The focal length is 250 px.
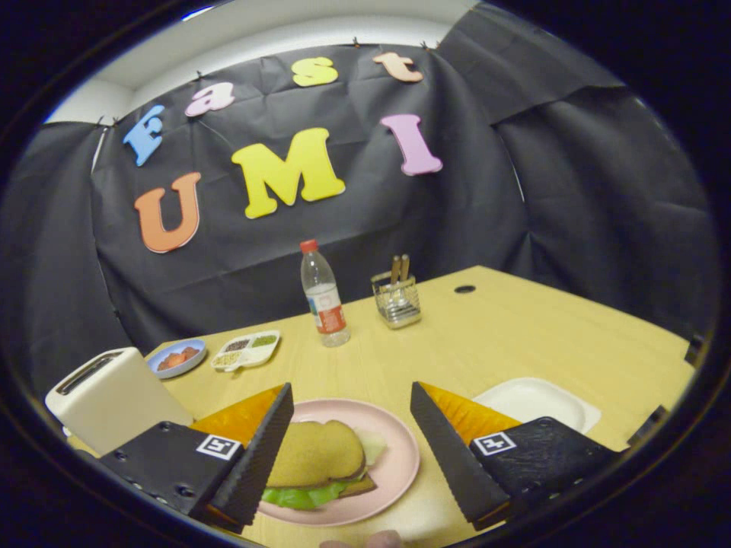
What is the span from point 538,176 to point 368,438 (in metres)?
1.068

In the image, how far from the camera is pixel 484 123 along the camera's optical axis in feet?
2.550

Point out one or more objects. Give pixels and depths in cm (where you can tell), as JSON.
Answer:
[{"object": "pale wooden table", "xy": [518, 335], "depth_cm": 32.3}, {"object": "bottom slice", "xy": [363, 485]}]

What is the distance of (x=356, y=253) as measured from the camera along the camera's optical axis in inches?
33.40

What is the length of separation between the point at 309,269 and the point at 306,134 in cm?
67.1

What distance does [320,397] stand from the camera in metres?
0.303

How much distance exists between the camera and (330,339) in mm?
463

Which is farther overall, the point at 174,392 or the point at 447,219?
the point at 447,219

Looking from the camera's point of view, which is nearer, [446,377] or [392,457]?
[392,457]

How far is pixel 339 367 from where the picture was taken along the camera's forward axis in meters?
0.380

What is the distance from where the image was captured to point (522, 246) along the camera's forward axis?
35.52 inches

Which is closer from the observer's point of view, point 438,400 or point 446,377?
point 438,400

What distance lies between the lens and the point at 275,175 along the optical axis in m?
0.758

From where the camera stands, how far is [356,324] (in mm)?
555

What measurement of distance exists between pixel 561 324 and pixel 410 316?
0.296 metres

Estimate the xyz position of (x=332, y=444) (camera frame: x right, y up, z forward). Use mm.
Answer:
(-29, -177, 168)

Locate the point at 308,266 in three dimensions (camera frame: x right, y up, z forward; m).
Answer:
(-0.106, 0.015, 0.444)

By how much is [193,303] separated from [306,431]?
805 mm
